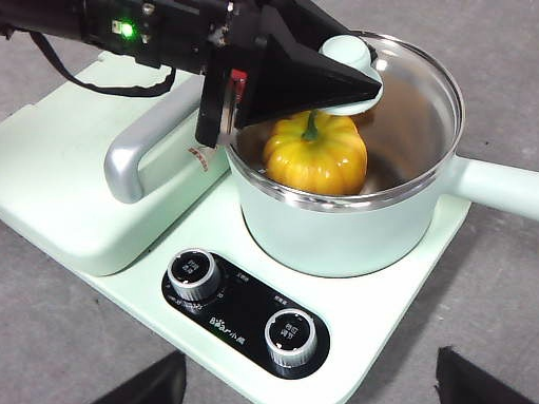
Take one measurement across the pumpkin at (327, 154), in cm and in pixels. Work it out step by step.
Actual span ~ 7.7 cm
Opposite edges: (267, 143), (367, 162)
Span in the image = sqrt((367 - 267)**2 + (162 - 143)**2) = 102 px
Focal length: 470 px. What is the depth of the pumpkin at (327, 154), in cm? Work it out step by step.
Depth = focal length * actual span / span in the image = 470 * 7.7 / 102 = 35.5 cm
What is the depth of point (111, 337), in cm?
38.6
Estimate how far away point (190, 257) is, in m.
0.34
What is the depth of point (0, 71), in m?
0.59
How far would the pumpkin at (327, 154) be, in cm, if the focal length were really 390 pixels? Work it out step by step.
Depth = focal length * actual span / span in the image = 390 * 7.7 / 102 = 29.4 cm
